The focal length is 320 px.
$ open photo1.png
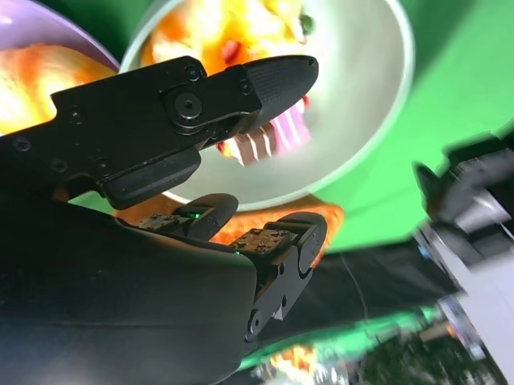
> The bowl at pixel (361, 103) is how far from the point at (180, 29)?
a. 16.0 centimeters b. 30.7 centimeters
a.
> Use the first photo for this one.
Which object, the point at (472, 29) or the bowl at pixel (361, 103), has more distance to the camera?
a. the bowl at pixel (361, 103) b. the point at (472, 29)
b.
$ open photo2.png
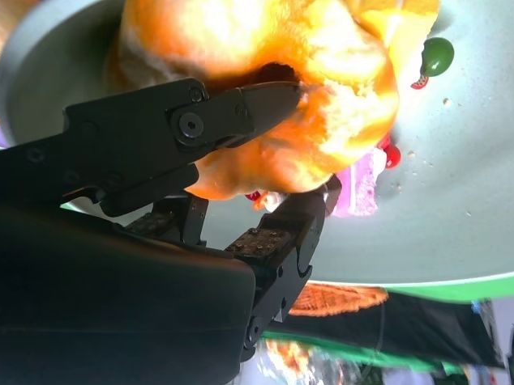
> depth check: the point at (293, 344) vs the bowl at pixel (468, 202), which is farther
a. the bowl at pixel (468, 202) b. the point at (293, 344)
b.
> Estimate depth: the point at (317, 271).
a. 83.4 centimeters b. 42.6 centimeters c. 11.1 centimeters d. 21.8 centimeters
d.
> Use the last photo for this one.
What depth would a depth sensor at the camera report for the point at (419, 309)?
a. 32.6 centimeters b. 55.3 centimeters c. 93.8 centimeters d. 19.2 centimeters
c.
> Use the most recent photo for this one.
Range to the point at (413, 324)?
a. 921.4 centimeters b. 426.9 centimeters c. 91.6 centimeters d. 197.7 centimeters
c.
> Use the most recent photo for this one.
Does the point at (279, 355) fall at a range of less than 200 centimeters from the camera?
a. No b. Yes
b.
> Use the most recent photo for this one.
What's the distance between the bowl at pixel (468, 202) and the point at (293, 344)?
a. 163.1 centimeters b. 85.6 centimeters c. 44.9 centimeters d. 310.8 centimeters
b.
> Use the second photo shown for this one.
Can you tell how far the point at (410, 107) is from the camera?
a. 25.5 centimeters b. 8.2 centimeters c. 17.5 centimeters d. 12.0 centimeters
c.
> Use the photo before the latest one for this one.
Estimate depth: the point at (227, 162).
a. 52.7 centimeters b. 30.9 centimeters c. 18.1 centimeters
b.
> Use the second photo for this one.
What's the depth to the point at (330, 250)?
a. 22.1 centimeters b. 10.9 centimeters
a.
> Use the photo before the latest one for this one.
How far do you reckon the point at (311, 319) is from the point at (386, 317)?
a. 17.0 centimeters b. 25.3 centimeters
b.
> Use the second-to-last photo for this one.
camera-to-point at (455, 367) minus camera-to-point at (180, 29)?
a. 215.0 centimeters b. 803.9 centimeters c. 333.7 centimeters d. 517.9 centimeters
c.
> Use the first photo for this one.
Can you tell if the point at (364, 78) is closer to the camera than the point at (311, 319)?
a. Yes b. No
a.
